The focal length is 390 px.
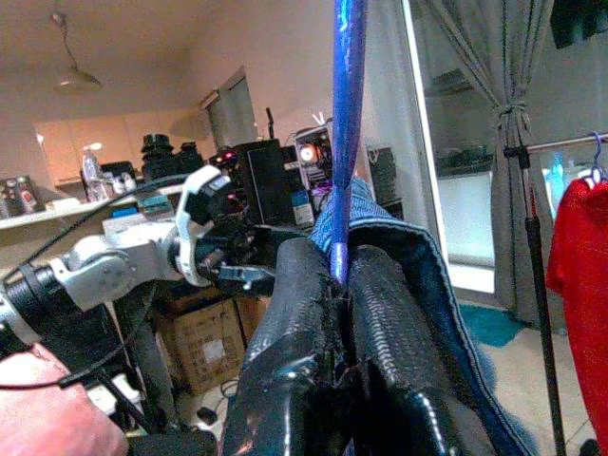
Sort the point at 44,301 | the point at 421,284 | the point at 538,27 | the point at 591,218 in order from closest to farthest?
the point at 421,284 → the point at 44,301 → the point at 591,218 → the point at 538,27

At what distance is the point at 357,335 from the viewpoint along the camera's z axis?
65 mm

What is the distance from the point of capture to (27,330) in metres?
0.35

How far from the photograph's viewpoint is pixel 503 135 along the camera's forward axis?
138.2cm

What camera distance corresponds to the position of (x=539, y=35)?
1.23 metres

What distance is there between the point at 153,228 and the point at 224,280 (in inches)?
4.88

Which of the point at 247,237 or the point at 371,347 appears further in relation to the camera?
the point at 247,237

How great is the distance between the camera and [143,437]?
37.42 inches

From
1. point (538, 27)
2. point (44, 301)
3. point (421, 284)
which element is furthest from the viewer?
point (538, 27)

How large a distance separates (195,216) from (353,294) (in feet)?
1.06

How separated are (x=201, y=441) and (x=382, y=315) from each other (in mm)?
1016

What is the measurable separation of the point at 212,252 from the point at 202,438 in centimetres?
74.2

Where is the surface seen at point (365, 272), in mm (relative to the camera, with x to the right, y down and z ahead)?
(13, 10, 79)

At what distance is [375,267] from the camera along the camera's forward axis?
0.08m

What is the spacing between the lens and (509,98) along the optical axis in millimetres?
1339

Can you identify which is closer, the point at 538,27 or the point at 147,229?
the point at 147,229

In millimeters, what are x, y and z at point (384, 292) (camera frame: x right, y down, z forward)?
(15, 13, 71)

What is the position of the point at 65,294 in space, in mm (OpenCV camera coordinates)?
(-230, 69, 364)

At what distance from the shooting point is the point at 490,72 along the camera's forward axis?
1.37 m

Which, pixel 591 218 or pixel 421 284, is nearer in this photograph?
pixel 421 284

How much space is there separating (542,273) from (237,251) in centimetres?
78.7

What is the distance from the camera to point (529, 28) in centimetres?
124.9

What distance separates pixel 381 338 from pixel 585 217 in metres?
0.94
